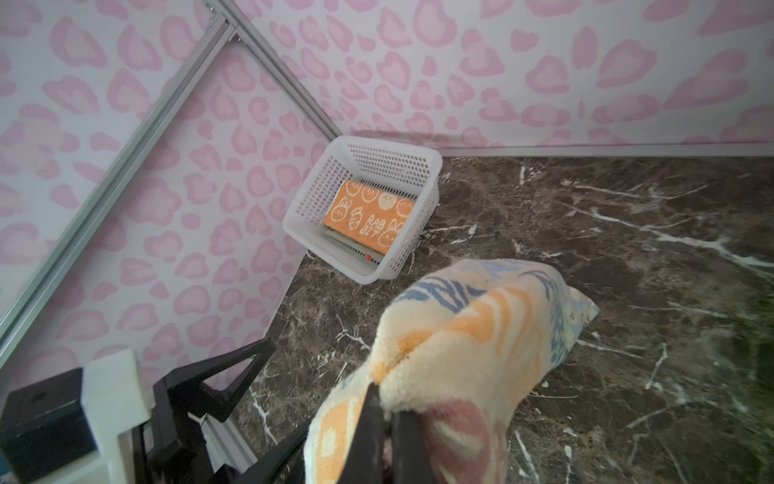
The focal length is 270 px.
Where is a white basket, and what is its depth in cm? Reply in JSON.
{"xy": [399, 168], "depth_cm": 60.0}
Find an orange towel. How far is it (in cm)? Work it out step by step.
Position in the image: (367, 214)
Opposite edges: (354, 240), (380, 190)
Span in pixels = √((380 - 354)² + (240 - 190)²) = 56 px
Actual span ≈ 12.2 cm
Depth = focal length · actual span / span in pixels = 270 · 12.2 / 56 = 58.8 cm
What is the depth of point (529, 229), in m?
0.45
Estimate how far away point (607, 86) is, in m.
0.38
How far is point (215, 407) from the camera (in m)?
0.24
